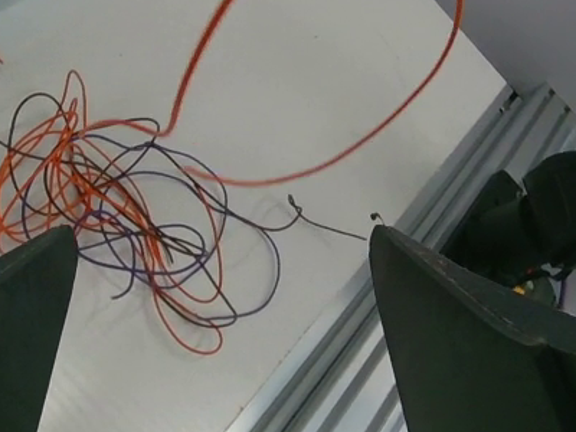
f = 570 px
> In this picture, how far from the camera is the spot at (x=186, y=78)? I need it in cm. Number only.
46.1
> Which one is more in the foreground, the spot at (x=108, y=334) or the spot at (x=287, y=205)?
spot at (x=108, y=334)
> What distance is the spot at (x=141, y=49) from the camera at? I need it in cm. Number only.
44.9
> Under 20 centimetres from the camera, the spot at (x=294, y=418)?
no
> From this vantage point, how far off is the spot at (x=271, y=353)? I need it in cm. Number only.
41.5
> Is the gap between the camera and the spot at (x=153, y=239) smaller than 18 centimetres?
no
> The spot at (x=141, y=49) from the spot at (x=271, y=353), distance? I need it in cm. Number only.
26.1
